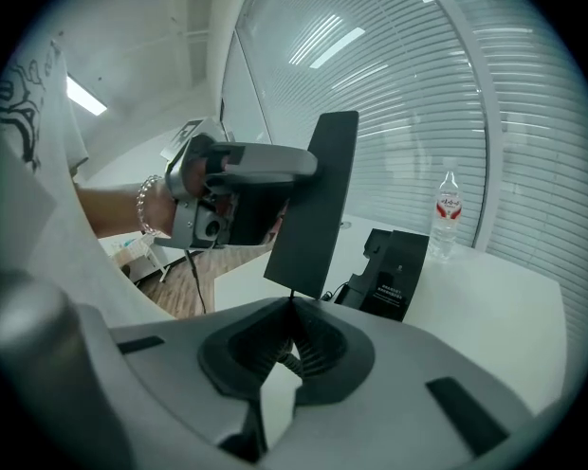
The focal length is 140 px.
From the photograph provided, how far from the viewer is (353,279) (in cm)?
25.5

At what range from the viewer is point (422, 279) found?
0.840 feet

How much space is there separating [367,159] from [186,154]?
53.5 centimetres

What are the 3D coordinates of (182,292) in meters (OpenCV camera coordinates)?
(-1.352, 0.707, 1.432)

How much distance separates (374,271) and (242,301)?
325mm

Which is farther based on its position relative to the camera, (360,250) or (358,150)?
(358,150)

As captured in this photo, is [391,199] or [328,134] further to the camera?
[391,199]

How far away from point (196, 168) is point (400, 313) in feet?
1.039

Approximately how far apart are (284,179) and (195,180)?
93 millimetres

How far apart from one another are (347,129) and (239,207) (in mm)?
135

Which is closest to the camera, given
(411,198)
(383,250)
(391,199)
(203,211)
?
(203,211)

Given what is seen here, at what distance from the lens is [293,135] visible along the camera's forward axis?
27.57 inches

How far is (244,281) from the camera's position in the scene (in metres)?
0.411

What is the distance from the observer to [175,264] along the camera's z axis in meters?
1.998

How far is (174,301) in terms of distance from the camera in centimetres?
130.9

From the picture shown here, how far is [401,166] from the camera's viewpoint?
35.4 cm

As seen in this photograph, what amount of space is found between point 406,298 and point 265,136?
3.979 feet

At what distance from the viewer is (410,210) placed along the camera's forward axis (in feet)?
1.296

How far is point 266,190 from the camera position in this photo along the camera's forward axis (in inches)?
5.77

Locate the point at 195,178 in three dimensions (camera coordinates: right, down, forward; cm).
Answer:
(-9.9, -5.6, 12.2)

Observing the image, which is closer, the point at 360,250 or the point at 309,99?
the point at 360,250

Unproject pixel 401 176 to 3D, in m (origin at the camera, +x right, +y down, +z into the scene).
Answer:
(0.343, -0.184, 0.371)

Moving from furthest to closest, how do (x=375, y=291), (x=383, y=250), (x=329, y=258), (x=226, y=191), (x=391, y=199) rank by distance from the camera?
(x=391, y=199) > (x=383, y=250) > (x=375, y=291) > (x=226, y=191) > (x=329, y=258)
